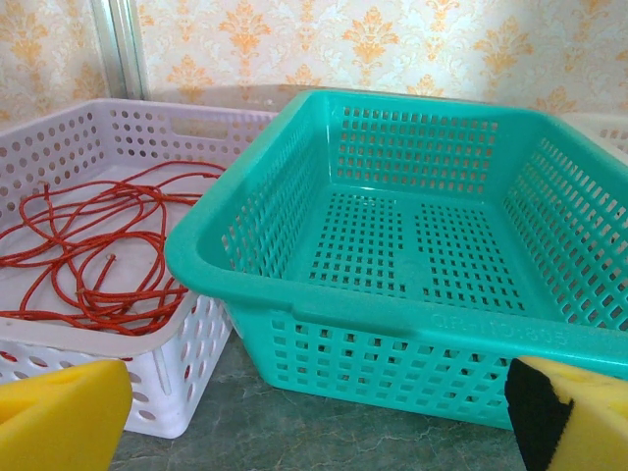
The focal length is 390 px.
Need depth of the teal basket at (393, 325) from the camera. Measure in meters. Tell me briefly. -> 0.132 m.
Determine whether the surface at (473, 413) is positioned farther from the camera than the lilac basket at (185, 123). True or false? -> false
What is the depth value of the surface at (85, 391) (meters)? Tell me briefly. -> Looks like 0.080 m.
